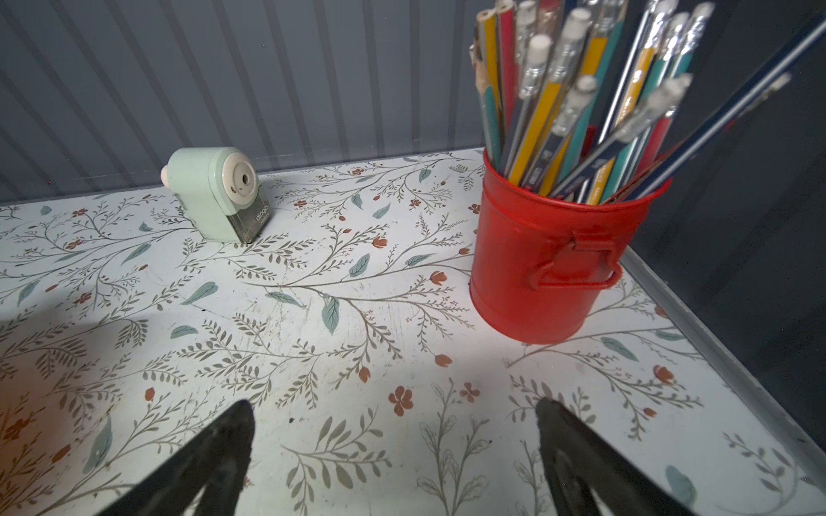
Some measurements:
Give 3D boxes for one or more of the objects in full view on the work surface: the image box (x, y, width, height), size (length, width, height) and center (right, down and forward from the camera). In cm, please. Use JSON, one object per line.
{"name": "red metal bucket", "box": [470, 155, 199, 189], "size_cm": [8.5, 3.0, 11.1], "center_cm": [8.0, 1.2, 18.8]}

